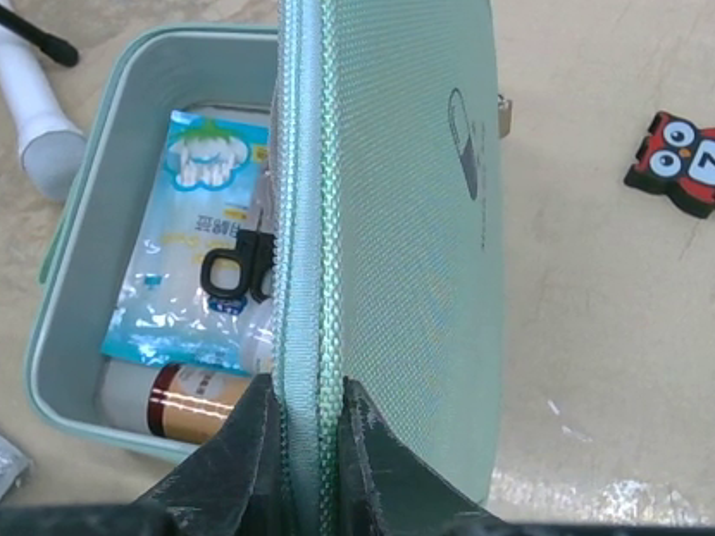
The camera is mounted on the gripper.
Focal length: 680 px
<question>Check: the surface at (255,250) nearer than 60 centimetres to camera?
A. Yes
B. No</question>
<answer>A. Yes</answer>
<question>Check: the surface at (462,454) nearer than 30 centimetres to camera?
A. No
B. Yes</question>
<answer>B. Yes</answer>
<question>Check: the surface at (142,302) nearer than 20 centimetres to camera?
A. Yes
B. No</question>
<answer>B. No</answer>
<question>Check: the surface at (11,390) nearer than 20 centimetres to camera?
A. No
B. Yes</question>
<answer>A. No</answer>
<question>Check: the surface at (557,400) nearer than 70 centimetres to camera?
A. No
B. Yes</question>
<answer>B. Yes</answer>
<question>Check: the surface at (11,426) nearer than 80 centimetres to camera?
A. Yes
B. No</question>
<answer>A. Yes</answer>
